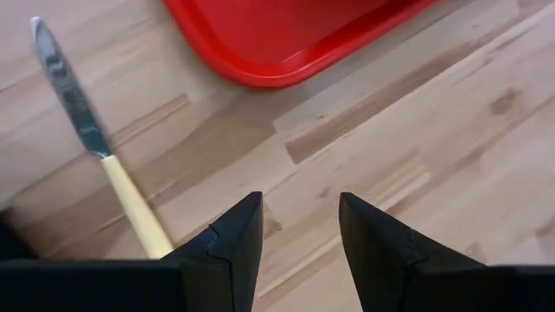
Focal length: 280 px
Identify whether the knife at x=130, y=195 is left or right of the gripper in the image.
left
Measured only along the gripper's pointing direction, how far away from the fingertips is the knife at x=130, y=195 (cm)?
approx. 10.1 cm
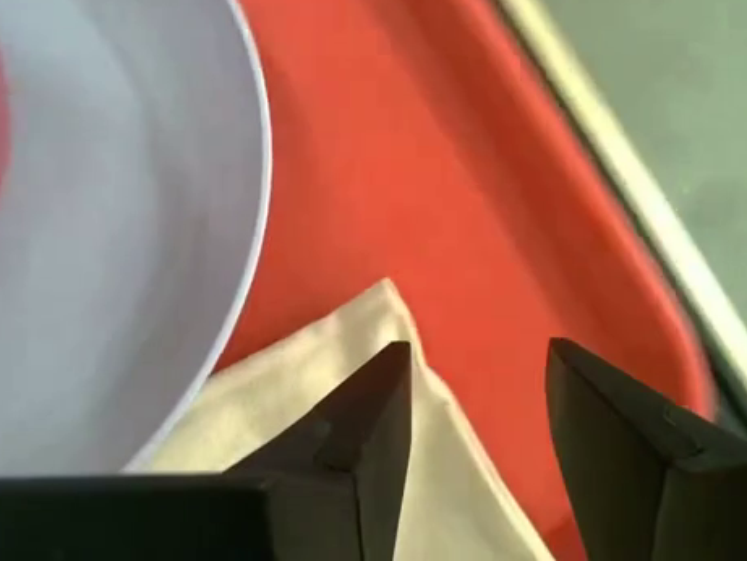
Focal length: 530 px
Identify whether the tan napkin at x=287, y=401 is left or right of the gripper in the image.
left
Measured only along the gripper's pointing direction, how far away from the fingertips is the tan napkin at x=287, y=401 (cm)?
approx. 5.0 cm
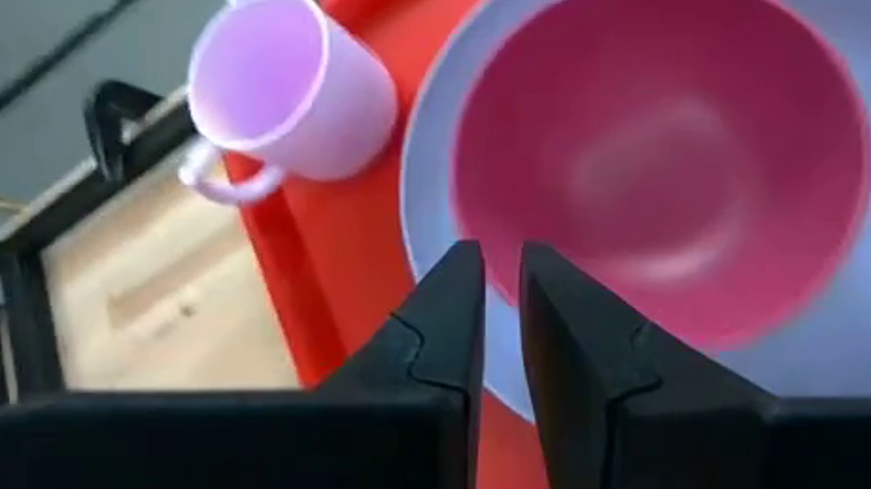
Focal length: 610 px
Identify whether the pink bowl at x=666, y=163 is left or right of the gripper in the image.
right
Measured only along the gripper's pointing direction, how far away from the fingertips is the pink bowl at x=666, y=163 (cm)?
approx. 17.0 cm
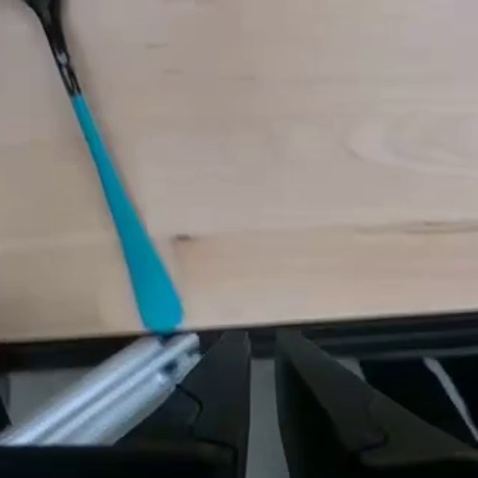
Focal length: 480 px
Identify whether the thin teal strip at x=115, y=207 is left or right of the gripper in the image.
left
Measured only along the gripper's pointing direction, how far away from the fingertips is the thin teal strip at x=115, y=207 (cm)?
approx. 9.7 cm
